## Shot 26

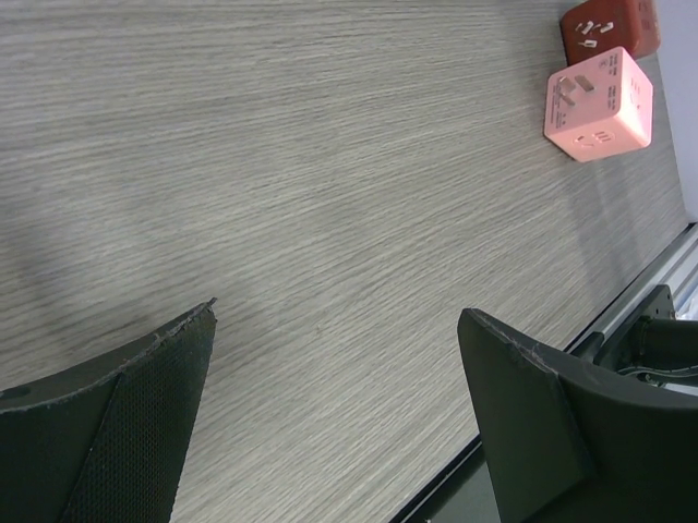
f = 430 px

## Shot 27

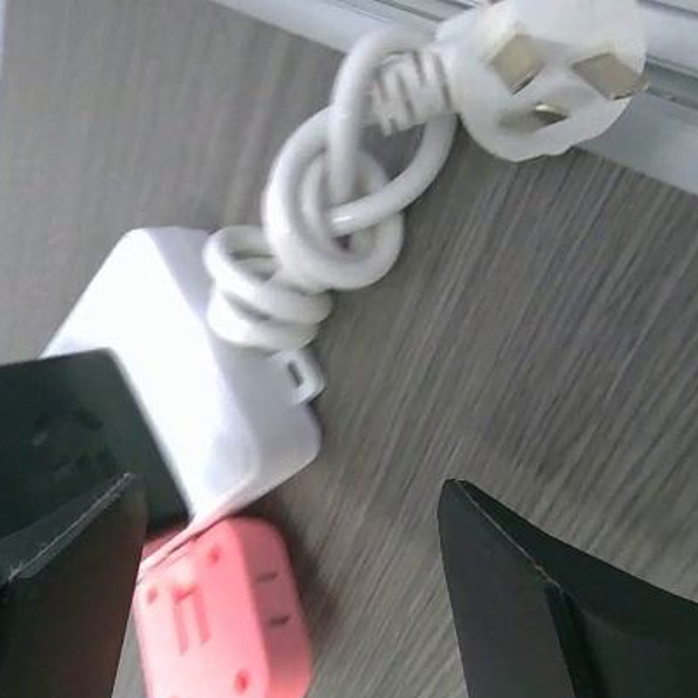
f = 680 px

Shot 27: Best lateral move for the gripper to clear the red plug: right.
